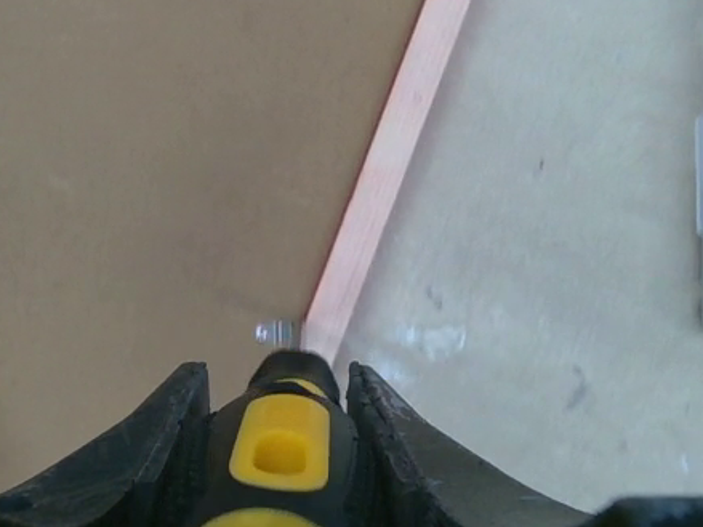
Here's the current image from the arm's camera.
Is it the case that the spot at (175, 197) lies farther from the camera than the spot at (313, 476)? (Y/N)
Answer: Y
For this image, determine the depth of the spot at (273, 202).
Answer: 26.5 centimeters from the camera.
the depth at the spot at (513, 457)?
Answer: 29.0 centimeters from the camera.
the depth at the spot at (510, 314)?
Answer: I'd estimate 28.7 centimeters.
Tell me the distance from the viewpoint to the spot at (135, 289).
Answer: 26.3 centimeters or so.
The spot at (273, 202) and the spot at (313, 476): distance?
Answer: I'd say 18.9 centimeters.
